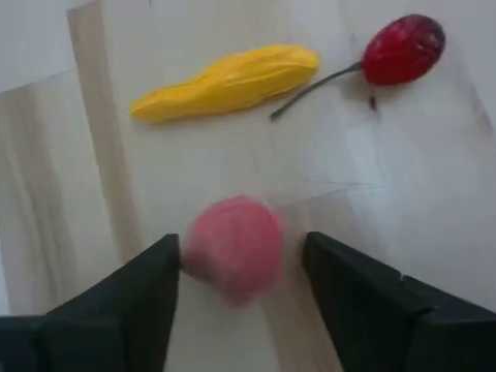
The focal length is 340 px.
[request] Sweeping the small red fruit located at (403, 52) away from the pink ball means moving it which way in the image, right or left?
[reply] Right
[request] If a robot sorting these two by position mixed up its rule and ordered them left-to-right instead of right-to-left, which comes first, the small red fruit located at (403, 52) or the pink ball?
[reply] The pink ball
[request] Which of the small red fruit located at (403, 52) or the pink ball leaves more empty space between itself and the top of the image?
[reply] The pink ball
